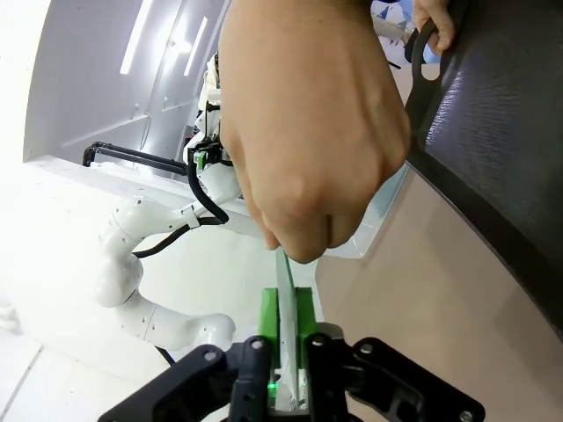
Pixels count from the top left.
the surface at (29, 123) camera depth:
152 centimeters
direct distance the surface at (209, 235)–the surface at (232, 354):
174 centimeters
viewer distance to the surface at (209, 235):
181 centimeters
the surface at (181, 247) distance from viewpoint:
183 centimeters
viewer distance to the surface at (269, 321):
14 centimeters
